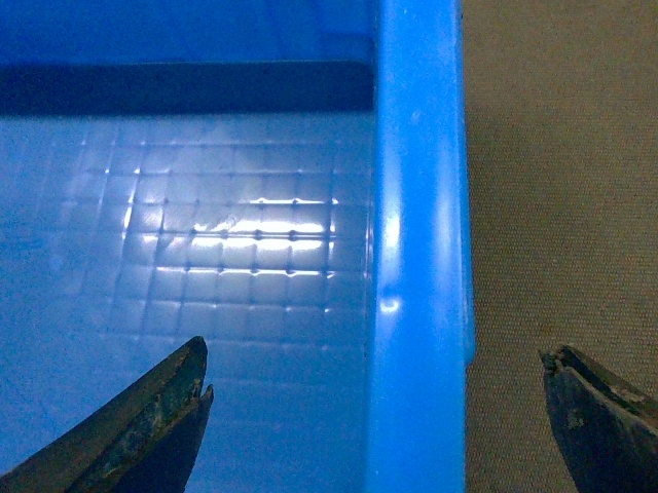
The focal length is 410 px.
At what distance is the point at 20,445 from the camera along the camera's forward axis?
0.755 ft

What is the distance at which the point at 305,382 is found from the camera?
22.2 centimetres

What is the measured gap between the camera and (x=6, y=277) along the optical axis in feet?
0.837

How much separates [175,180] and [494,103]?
0.216 meters

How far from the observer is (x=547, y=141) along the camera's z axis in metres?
0.262

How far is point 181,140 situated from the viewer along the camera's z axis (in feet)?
0.886

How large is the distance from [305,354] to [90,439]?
0.163 metres

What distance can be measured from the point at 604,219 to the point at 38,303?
343 mm

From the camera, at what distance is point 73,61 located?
0.289 metres

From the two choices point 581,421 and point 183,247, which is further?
point 183,247

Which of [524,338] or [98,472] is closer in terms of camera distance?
[98,472]

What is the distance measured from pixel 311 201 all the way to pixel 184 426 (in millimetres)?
180

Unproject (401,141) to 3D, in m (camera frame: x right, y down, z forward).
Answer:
(0.012, -0.021, 0.076)

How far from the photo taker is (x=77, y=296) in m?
0.248

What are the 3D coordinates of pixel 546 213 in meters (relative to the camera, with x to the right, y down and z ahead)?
(0.126, -0.025, 0.246)

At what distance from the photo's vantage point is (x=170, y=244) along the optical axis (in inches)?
9.88

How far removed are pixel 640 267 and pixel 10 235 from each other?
0.383 m

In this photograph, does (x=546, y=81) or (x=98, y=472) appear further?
(x=546, y=81)

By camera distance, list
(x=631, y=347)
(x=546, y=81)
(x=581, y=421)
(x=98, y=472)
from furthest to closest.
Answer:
(x=546, y=81), (x=631, y=347), (x=581, y=421), (x=98, y=472)

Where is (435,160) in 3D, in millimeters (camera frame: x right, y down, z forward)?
(18, -17, 74)

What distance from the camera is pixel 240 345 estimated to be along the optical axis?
0.756 feet

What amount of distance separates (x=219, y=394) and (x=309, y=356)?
0.053 m

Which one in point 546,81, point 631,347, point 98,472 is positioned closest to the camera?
point 98,472
